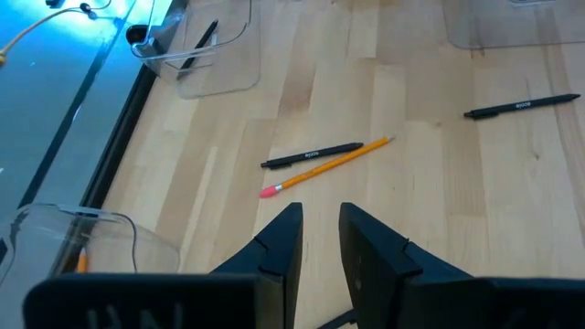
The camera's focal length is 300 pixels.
Prompt: Are my fingertips within 68 centimetres of the black pen seen at column 281, row 163?
Response: yes

Prompt: Are my fingertips within 20 centimetres of the orange pencil seen at column 271, row 191?
Response: no

